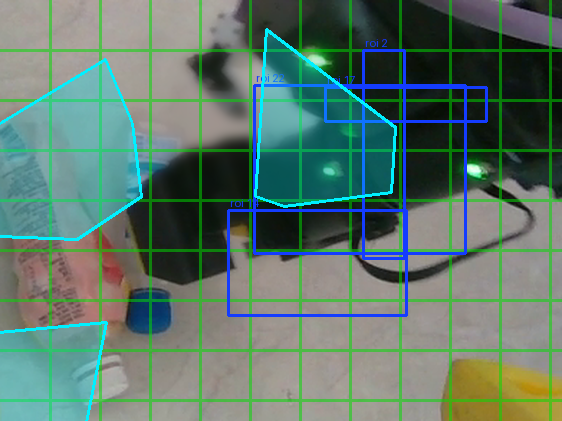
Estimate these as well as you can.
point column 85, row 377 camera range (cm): 33
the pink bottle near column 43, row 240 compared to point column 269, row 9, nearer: point column 269, row 9
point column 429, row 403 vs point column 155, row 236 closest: point column 155, row 236
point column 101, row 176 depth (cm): 45
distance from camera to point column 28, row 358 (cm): 36
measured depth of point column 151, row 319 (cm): 37
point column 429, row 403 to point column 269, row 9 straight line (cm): 35
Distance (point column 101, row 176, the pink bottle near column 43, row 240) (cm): 12
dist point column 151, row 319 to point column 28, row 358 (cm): 9
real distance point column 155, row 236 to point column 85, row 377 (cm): 11
